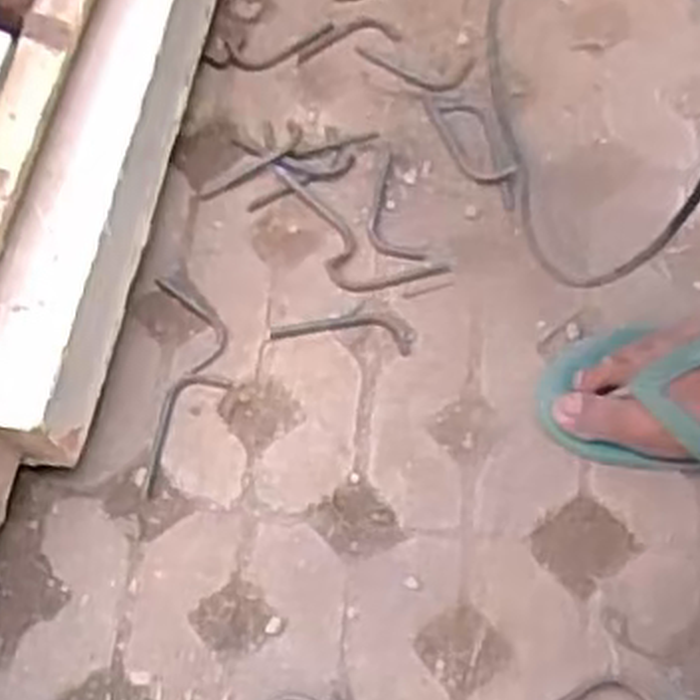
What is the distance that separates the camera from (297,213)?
86.8cm

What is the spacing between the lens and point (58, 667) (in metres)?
0.692

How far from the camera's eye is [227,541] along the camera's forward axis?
29.16 inches

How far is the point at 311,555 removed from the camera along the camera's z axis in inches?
29.13

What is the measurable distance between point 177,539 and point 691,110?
0.525 metres

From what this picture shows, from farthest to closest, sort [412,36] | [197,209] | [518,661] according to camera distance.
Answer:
[412,36] → [197,209] → [518,661]

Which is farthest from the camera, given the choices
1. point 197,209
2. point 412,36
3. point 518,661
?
point 412,36

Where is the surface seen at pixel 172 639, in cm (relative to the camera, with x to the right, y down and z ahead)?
(-11.8, 19.2, 70.8)

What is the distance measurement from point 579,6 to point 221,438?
0.475 m

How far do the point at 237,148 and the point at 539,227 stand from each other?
0.243 m

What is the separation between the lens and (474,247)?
85.9 centimetres

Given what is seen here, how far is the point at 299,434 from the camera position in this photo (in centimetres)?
78.1

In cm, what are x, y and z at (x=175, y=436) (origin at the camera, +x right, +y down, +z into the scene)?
(-12.5, 6.2, 77.9)

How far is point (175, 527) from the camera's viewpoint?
74.4 centimetres

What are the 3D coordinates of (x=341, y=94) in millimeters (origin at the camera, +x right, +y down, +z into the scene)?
(-10, -203, 925)

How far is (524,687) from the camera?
0.698 metres

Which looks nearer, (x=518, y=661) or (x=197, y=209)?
(x=518, y=661)

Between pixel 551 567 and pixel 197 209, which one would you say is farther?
pixel 197 209

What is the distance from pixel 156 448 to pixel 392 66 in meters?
0.380

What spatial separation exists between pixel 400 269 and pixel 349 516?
0.656ft

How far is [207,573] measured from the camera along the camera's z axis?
0.730 m

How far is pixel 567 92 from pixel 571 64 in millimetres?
26
